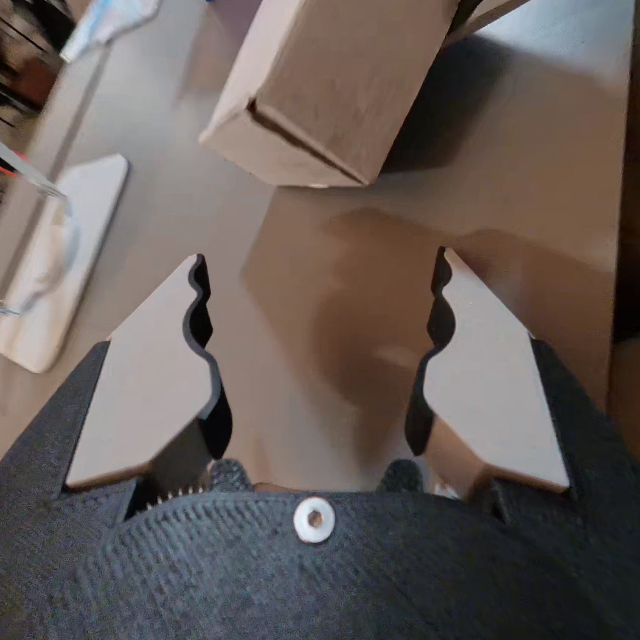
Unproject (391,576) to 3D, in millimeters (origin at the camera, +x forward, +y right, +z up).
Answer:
(48, 9, -33)

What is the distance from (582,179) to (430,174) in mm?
60

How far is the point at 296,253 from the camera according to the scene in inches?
7.59

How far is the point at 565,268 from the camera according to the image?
12.3 centimetres

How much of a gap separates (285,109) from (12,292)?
453mm

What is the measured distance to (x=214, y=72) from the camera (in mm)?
290

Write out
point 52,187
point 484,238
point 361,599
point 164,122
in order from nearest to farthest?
point 361,599 → point 484,238 → point 164,122 → point 52,187

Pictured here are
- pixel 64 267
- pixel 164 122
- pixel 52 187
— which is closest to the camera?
pixel 164 122

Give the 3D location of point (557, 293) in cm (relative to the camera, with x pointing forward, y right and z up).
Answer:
(12.3, 8.6, 1.0)

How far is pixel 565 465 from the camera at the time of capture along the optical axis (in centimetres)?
6.4

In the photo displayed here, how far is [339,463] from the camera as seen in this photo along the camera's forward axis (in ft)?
0.504

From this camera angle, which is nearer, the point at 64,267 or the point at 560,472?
the point at 560,472

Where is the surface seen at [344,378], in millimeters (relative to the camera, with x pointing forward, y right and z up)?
(161, 11, -26)

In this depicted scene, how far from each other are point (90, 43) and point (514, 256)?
71.4 centimetres

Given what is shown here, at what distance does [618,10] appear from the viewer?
130 millimetres

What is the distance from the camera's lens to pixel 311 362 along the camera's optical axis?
17.2 cm

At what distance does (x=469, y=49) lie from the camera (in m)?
0.163

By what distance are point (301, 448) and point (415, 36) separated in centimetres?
17.2

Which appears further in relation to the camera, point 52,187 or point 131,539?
point 52,187

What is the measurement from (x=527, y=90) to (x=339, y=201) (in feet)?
0.325

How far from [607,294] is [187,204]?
264mm

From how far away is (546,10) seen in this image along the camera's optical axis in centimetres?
14.6

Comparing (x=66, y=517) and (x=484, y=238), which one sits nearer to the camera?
(x=66, y=517)
